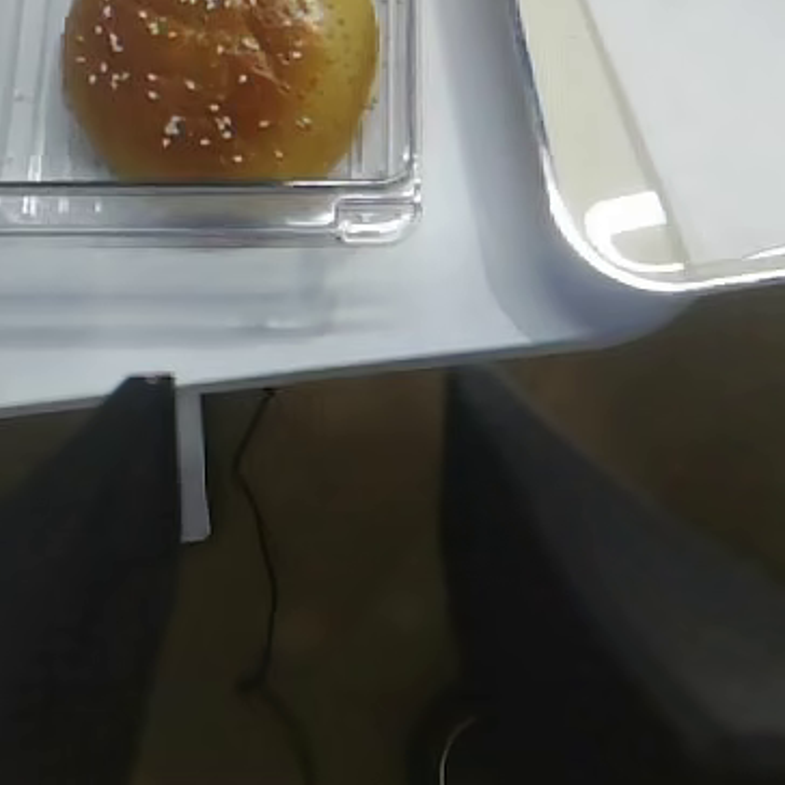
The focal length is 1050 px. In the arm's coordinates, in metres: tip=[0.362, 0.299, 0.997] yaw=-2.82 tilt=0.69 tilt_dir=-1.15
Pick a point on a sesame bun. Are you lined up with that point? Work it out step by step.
Sesame bun: at (223, 33)
Spot straight below the gripper: (371, 575)
Offset right in the picture: about -0.029 m
Offset up in the picture: about 0.130 m
Picture right, in the arm's axes = (cos(yaw), sin(yaw)) = (cos(-2.82), sin(-2.82)) = (-0.949, -0.316)
Picture up, in the arm's axes = (-sin(yaw), cos(yaw)) = (0.316, -0.949)
Move = offset right * picture right + offset up * picture up = -0.029 * (-0.949, -0.316) + 0.130 * (0.316, -0.949) = (0.069, -0.114) m
New position = tip + move = (0.362, 0.299) + (0.069, -0.114) = (0.431, 0.185) m
Distance to move = sqrt(0.069^2 + (-0.114)^2) = 0.133 m
Lined up (within 0.02 m)? 0.133 >= 0.02, so no
